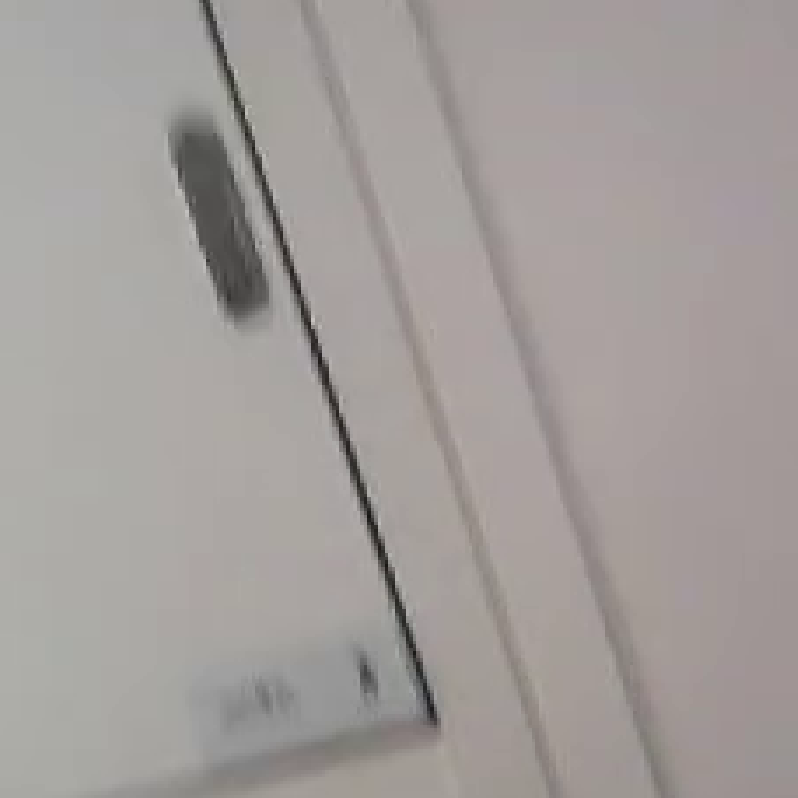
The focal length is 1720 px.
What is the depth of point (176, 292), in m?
0.925
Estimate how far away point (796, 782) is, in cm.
94.0
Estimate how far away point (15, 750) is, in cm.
94.8
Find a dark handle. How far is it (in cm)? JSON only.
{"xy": [222, 218], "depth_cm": 91.7}
